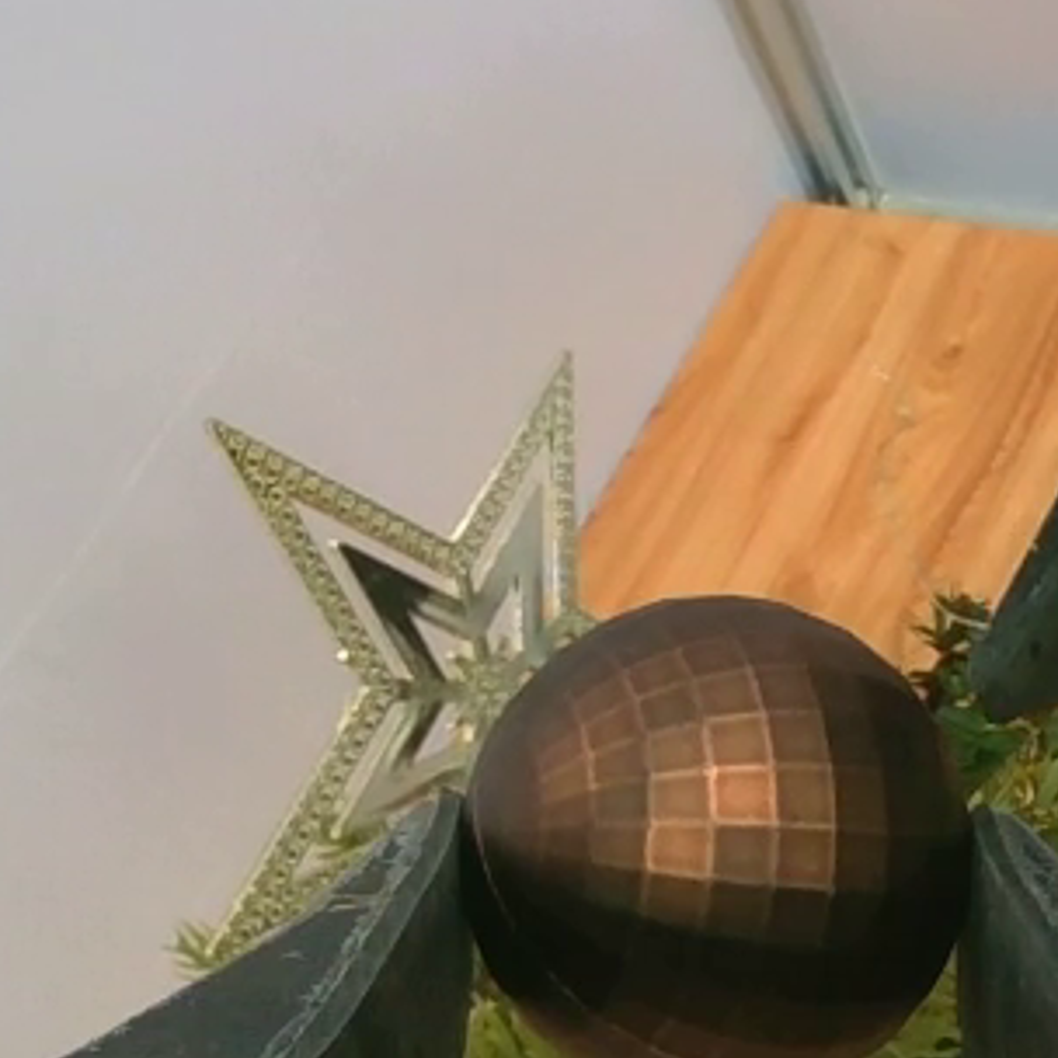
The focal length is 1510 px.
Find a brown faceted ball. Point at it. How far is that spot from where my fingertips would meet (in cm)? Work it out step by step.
Where the fingertips would meet: at (719, 838), depth ≈ 14.9 cm
Brown faceted ball: at (722, 823), depth ≈ 12.5 cm
Ahead = object depth − fingertip depth = 12.5 − 14.9 = -2.4 cm
Right of the fingertips ≈ 0.0 cm
Down from the fingertips ≈ -0.4 cm
Total distance = √(ahead² + right² + down²) = √((-2.4)² + 0.0² + (-0.4)²) = 2.4 cm
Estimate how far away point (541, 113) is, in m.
0.704
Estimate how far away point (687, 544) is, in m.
0.772
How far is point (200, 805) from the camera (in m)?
0.648
